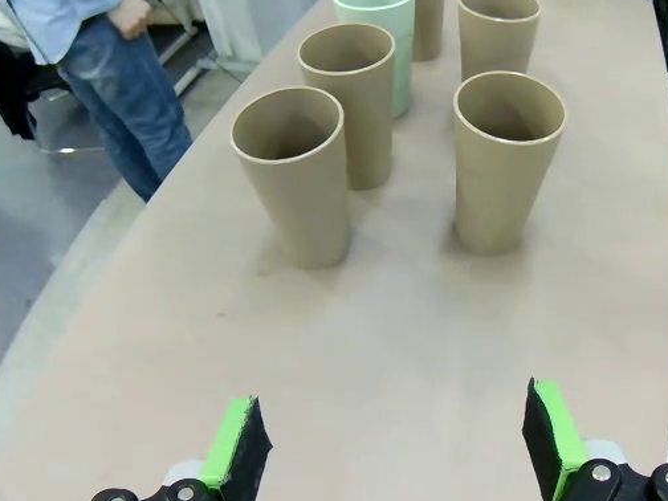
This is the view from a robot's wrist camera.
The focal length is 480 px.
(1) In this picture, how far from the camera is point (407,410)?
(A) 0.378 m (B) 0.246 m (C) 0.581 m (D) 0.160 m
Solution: A
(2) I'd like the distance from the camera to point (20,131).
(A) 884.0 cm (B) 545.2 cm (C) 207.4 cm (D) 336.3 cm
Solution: C
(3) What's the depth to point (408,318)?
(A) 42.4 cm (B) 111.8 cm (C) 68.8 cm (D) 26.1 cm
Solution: A
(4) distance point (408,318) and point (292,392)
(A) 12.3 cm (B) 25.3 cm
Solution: A
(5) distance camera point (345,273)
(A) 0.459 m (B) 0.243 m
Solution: A
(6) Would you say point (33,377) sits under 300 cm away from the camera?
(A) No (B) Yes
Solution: B
